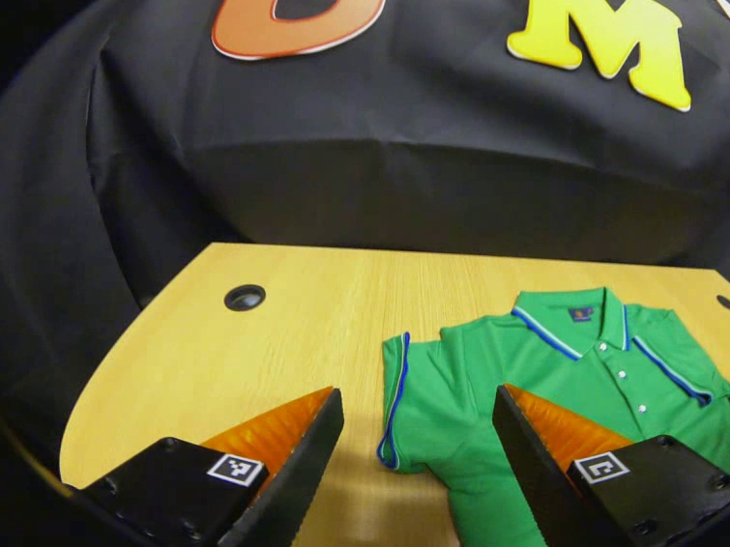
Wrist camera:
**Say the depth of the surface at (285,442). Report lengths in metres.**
0.098 metres

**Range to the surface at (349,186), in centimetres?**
38.3 centimetres

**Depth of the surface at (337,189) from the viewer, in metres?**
0.389 metres

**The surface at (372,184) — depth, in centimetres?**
37.7 centimetres

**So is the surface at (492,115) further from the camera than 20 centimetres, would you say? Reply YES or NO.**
YES

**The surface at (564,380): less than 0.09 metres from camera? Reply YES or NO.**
NO

